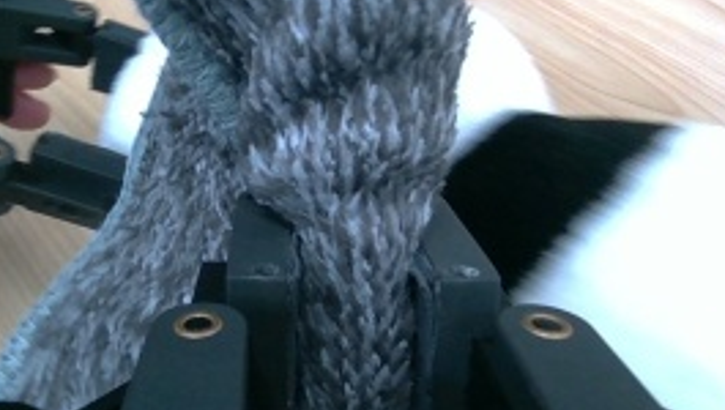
depth reading for point (x=362, y=261) = 0.079 m.
distance camera to the grey fuzzy knitted cloth located at (x=326, y=45) = 0.077 m.
point (x=272, y=184) distance from viewpoint = 0.083 m.
real distance the grey fuzzy knitted cloth located at (x=326, y=45) to point (x=378, y=282) = 0.032 m.
depth reading for point (x=430, y=173) = 0.084 m.
viewer distance to point (x=493, y=280) = 0.076 m.
point (x=378, y=282) distance from lens = 0.079 m.
